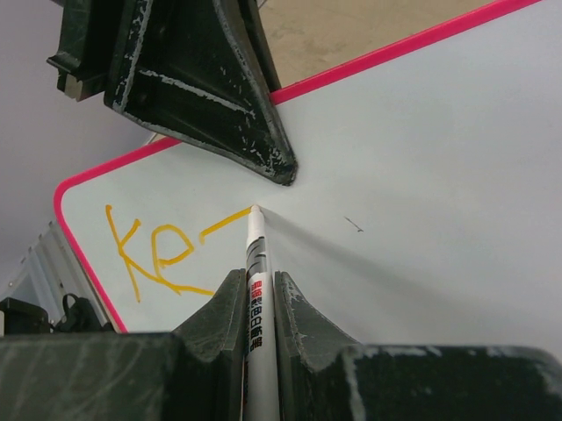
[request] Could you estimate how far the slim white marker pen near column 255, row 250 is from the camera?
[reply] 149mm
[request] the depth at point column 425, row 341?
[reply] 188mm
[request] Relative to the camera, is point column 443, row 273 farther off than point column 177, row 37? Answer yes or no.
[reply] Yes
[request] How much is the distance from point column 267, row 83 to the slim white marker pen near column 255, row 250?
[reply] 74mm
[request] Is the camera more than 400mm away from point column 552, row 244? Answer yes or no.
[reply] No
